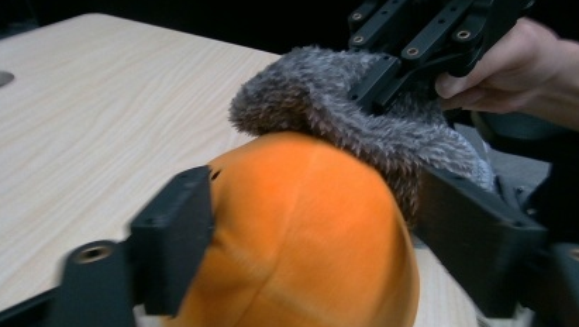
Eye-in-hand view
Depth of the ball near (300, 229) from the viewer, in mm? Maybe 84 mm.
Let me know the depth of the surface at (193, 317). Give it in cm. I'd estimate 8.9 cm.
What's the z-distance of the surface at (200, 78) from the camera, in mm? The camera is 399 mm from the surface at (200, 78).
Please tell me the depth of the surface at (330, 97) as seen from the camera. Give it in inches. That's 5.0 in.
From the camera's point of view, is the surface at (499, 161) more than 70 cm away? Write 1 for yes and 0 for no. 1
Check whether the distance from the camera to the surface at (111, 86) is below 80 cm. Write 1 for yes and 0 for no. 1
